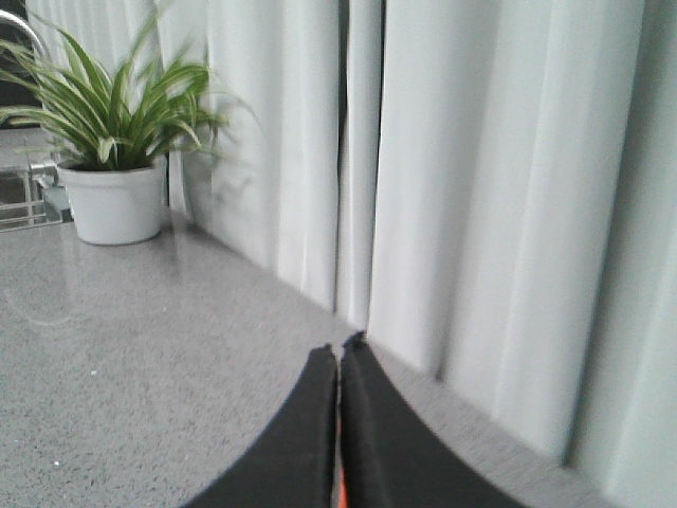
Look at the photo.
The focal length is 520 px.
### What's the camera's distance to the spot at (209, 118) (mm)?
865 mm

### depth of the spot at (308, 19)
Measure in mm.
619 mm

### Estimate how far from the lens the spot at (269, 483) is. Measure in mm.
66 mm

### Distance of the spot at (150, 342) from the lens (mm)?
633 mm

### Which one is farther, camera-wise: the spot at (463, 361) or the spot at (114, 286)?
the spot at (114, 286)

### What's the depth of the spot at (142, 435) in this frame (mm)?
477 mm

